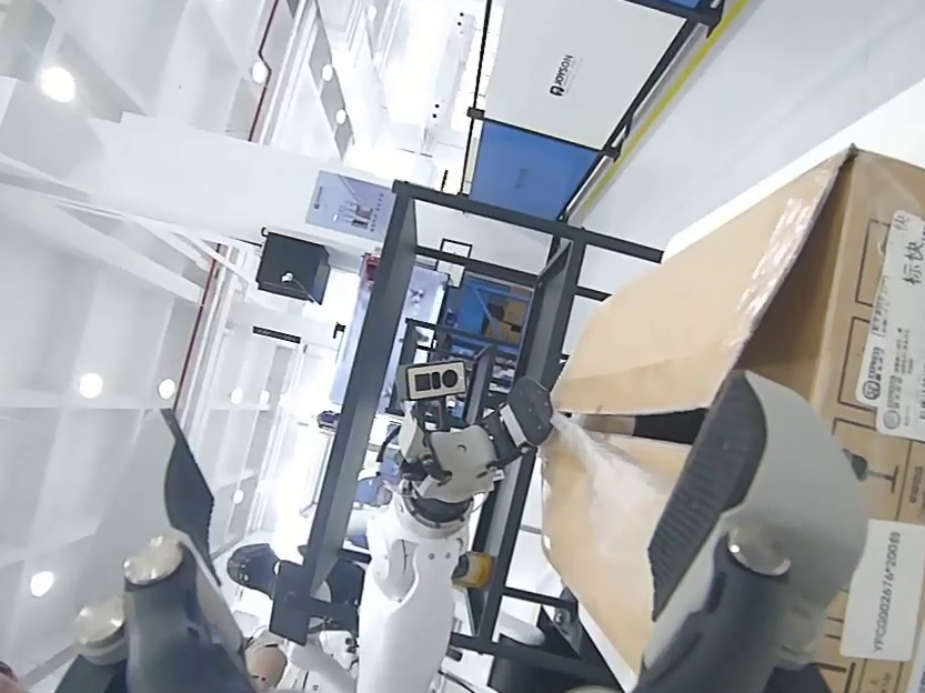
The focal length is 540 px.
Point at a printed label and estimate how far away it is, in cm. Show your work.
Position in the image: (884, 599)
Edge pixels: (876, 659), (892, 522)
Apparent size = sqrt((892 - 876)^2 + (659 - 522)^2) = 138 px
Physical size ≈ 4.9 cm
Depth = focal length * physical size / apparent size = 540 * 4.9 / 138 = 19.2 cm
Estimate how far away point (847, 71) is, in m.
1.542
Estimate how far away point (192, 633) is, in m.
0.067
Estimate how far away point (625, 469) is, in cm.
30.9
